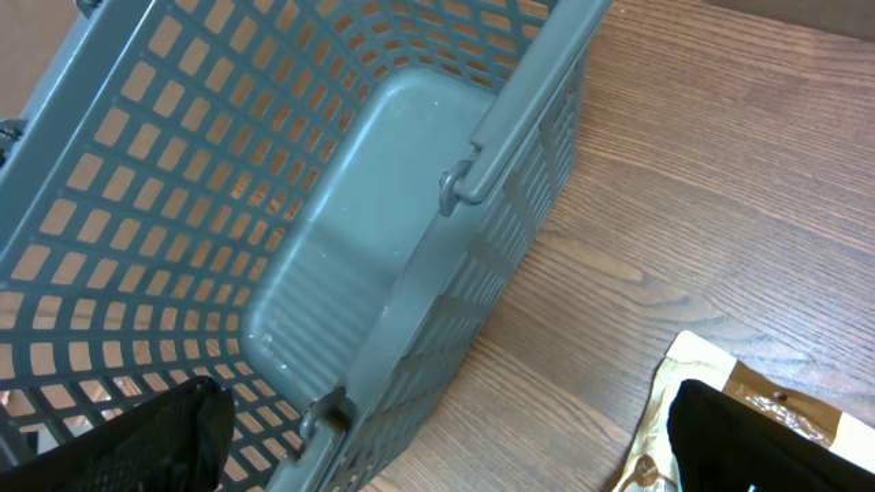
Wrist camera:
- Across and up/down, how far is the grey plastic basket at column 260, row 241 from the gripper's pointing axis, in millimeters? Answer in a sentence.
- The alignment correction needed for the grey plastic basket at column 260, row 241 in the gripper's frame is 181 mm to the left and 121 mm down.
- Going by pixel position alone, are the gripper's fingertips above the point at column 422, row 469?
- Yes.
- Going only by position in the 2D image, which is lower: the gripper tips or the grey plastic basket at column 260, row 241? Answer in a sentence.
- In the 2D image, the gripper tips appear lower than the grey plastic basket at column 260, row 241.
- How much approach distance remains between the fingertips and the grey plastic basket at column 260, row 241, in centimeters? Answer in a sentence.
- To be level with the grey plastic basket at column 260, row 241, the gripper must still advance 33.6 cm.
